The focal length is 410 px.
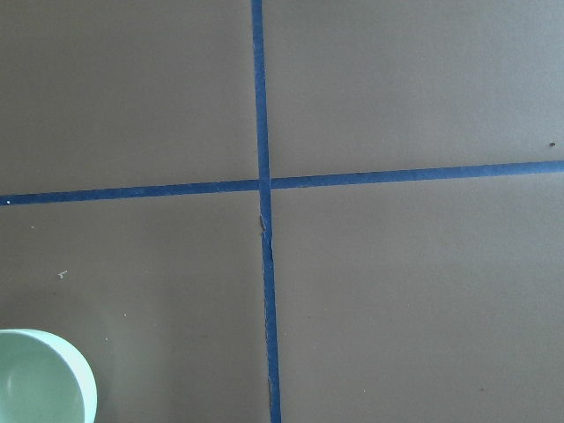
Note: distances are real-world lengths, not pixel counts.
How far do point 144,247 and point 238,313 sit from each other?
0.11 meters

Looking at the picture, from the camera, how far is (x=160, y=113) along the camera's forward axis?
389 mm

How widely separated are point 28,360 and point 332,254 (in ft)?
0.98

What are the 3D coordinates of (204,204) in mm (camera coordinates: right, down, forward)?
(-74, -5, 384)

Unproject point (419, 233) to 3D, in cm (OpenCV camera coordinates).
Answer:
(12.3, 2.1, 36.9)

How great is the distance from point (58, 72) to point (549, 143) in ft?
1.53

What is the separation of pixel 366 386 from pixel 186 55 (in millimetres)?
350

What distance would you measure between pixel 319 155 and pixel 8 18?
1.114 ft

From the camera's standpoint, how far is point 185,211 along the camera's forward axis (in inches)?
15.15

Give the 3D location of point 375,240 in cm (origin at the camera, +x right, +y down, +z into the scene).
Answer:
(8.5, 2.7, 37.2)

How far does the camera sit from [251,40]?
0.39m

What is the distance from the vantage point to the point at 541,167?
363 millimetres

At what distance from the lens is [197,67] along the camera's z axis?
388 millimetres

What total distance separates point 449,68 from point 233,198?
23.2cm

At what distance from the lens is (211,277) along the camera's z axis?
38.1cm

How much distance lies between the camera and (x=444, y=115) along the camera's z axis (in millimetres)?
371

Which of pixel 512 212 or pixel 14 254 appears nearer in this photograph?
pixel 512 212

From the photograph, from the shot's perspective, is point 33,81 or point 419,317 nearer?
point 419,317

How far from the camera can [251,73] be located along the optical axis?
38.5 centimetres

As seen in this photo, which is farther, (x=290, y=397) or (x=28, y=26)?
(x=28, y=26)

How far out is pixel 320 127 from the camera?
1.242ft
